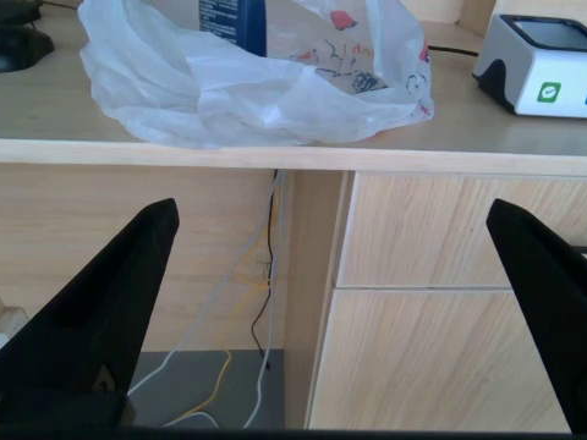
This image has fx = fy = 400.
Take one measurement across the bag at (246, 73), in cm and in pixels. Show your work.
Actual span ≈ 28.6 cm
Endpoints: (87, 73), (429, 73)
Span in the image = 429 - 87 = 342 px
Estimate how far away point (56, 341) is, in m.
0.073
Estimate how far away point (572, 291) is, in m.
0.086
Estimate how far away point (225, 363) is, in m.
1.122
